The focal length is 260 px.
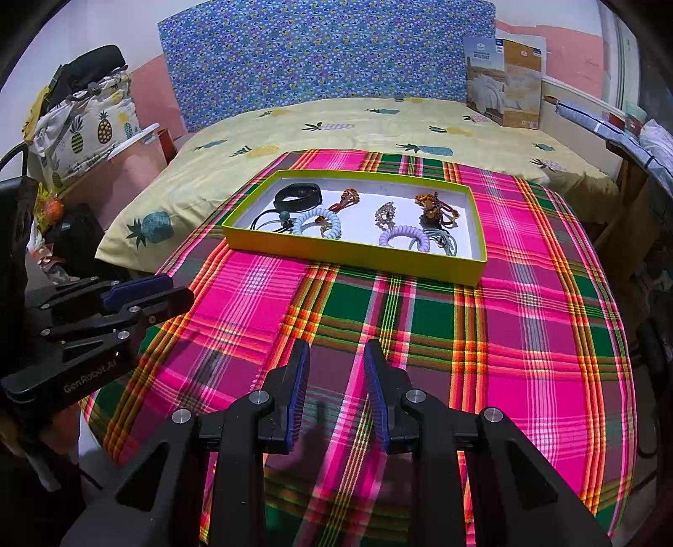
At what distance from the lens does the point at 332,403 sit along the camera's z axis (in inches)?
6.69

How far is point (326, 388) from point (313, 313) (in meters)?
0.069

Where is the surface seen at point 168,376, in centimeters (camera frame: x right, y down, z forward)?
(-14.9, 8.4, 18.6)

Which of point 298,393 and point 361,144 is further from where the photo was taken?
point 361,144

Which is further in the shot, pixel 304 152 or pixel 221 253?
pixel 304 152

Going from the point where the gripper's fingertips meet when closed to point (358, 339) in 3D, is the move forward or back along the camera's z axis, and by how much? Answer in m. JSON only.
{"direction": "forward", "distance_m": 0.075}

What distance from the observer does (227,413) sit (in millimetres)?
68

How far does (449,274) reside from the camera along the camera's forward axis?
0.732 ft

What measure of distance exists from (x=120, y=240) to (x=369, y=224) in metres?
0.733

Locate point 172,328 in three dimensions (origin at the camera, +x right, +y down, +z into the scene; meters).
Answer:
(-0.164, 0.047, 0.222)

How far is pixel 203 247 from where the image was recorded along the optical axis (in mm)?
302

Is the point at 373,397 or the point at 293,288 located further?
the point at 293,288

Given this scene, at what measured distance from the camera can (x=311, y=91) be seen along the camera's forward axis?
3.773 feet

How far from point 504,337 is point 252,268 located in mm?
257

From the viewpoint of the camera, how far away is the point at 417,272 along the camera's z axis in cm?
23.3

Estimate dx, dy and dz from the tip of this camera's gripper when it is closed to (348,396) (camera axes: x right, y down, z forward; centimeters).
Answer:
(0.8, 4.5, 4.3)

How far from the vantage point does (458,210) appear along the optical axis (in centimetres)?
31.0

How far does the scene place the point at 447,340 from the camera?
7.64 inches

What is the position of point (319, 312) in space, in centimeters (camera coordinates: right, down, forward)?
(-1.4, 2.6, 22.5)

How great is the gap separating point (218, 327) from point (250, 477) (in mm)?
195

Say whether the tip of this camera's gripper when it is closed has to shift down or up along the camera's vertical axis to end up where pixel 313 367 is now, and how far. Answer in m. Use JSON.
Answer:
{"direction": "down", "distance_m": 0.029}

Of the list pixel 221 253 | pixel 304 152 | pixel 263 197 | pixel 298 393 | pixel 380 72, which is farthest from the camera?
pixel 380 72

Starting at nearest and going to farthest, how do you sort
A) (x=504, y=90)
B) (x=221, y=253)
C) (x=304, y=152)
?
(x=221, y=253) → (x=304, y=152) → (x=504, y=90)

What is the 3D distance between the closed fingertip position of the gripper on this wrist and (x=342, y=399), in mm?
63

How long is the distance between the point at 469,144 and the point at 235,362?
0.912 metres

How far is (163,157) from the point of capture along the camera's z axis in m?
0.979

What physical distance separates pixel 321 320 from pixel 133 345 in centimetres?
15.1
